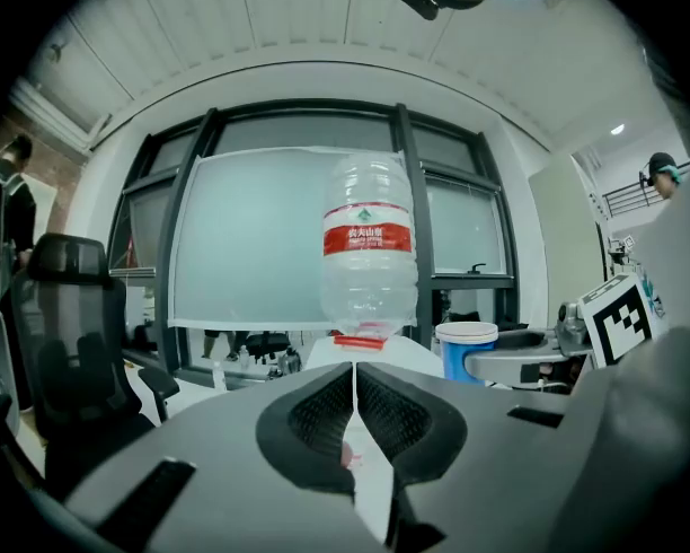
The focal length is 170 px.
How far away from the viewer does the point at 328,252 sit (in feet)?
1.200

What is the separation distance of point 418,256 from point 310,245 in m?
0.636

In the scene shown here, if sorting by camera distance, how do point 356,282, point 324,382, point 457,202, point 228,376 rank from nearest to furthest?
point 324,382, point 356,282, point 228,376, point 457,202

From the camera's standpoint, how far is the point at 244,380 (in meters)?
0.873

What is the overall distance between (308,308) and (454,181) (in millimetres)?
1391

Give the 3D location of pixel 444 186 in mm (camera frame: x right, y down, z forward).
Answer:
(754, -690, 1102)

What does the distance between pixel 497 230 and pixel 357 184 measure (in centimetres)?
146.5

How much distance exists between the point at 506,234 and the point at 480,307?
0.651m

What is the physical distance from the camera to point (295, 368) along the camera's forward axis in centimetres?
103.3

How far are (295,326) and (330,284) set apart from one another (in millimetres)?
686

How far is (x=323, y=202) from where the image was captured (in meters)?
1.011

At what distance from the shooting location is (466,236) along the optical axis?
107.7 cm

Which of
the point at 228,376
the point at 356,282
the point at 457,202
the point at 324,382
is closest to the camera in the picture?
the point at 324,382

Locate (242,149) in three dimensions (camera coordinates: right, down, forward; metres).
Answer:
(-0.815, -1.011, 1.068)

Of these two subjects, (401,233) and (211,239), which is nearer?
(401,233)

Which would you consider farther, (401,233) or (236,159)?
(236,159)

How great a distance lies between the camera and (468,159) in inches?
49.42

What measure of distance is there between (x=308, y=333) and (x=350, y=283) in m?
0.795

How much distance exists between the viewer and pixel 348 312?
345 mm

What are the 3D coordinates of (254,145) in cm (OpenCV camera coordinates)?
(-72.5, -104.6, 107.8)

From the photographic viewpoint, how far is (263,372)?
992 mm

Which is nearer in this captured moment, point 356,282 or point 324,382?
point 324,382

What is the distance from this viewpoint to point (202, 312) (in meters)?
0.899
